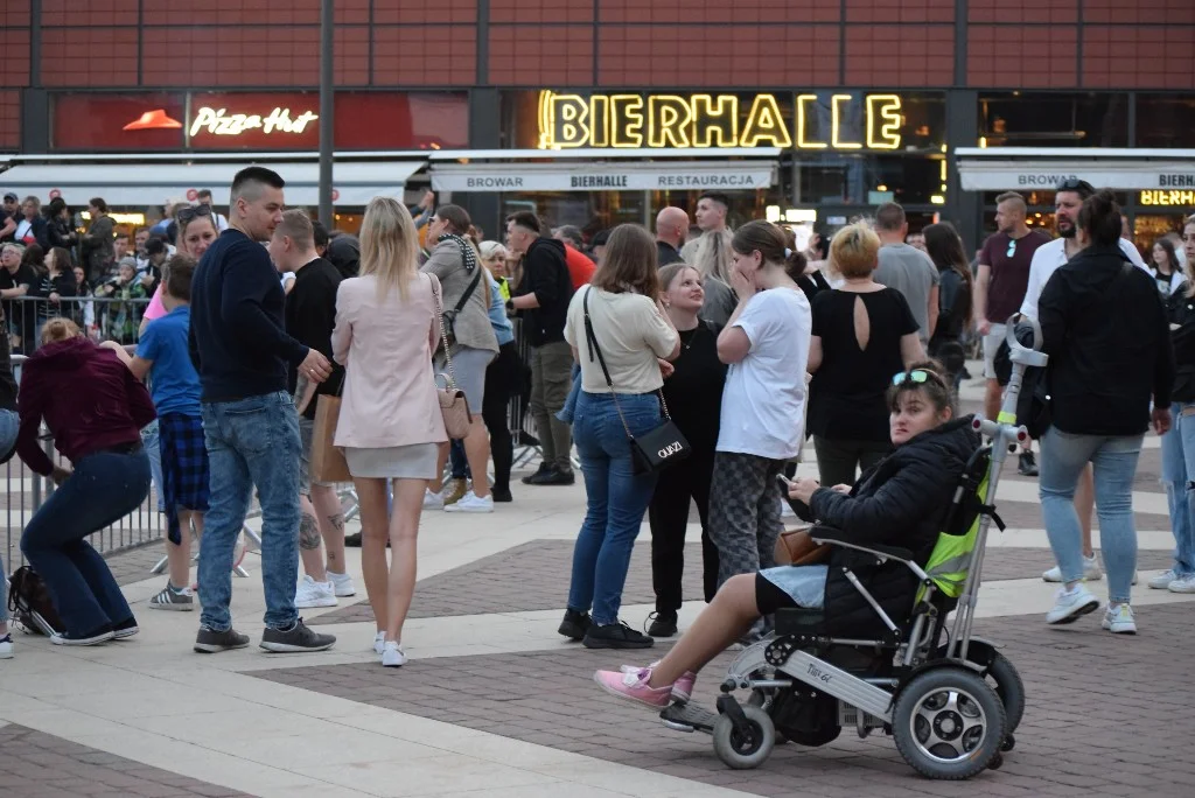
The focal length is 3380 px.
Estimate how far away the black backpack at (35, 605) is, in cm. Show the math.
Endpoints: (19, 567), (52, 635)
Real size ≈ 35.5 cm
Size in pixels = √((52 − 19)² + (635 − 567)²) = 76 px
Distance from the camera = focal length × real size ÷ size in pixels = 3380 × 35.5 ÷ 76 = 1578.8 cm
